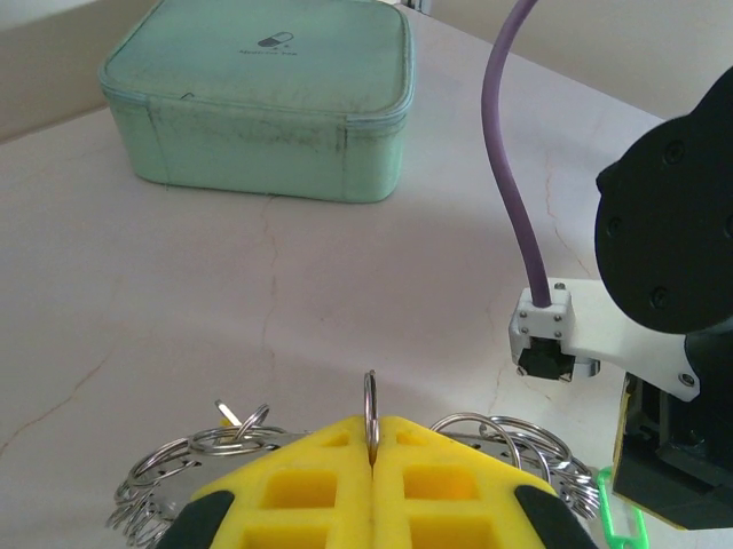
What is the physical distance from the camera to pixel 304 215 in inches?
15.55

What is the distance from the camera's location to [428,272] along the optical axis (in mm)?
364

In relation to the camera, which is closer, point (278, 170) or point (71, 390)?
point (71, 390)

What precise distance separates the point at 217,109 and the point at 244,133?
0.026 meters

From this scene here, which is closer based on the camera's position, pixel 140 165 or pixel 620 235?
pixel 620 235

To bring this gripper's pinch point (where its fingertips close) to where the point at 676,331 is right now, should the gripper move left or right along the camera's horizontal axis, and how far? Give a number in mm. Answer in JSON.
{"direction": "right", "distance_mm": 79}

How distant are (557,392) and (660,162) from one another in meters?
0.222

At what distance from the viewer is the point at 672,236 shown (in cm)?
11.6

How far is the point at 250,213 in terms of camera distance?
39.1cm

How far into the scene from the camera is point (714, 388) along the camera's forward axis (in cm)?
15.5

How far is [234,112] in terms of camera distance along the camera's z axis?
13.62 inches

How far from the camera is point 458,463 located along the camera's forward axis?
2.82 inches

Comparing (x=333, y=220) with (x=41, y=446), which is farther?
(x=333, y=220)

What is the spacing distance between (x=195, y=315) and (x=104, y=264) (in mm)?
90

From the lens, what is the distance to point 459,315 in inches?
13.36

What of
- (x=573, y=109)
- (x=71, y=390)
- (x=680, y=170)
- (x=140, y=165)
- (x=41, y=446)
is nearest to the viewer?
(x=680, y=170)

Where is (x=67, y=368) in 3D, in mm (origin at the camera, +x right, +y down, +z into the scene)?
(-194, 61, 288)

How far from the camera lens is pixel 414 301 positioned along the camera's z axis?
0.345 m

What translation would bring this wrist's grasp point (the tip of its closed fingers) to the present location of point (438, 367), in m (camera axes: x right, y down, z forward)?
(0.047, 0.030, 0.217)

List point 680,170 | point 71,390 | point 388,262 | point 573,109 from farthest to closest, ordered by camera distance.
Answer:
point 573,109 → point 388,262 → point 71,390 → point 680,170

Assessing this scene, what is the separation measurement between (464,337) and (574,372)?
4.88 inches

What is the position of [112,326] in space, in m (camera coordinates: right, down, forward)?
(-0.176, 0.037, 0.310)

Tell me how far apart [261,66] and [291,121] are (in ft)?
0.234

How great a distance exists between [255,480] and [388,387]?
9.29 inches

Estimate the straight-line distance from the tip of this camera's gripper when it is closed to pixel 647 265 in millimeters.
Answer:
90

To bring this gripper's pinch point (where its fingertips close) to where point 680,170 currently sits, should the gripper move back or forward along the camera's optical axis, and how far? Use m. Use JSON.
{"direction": "forward", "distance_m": 0.020}

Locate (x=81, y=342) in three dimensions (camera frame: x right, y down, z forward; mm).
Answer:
(-192, 46, 301)
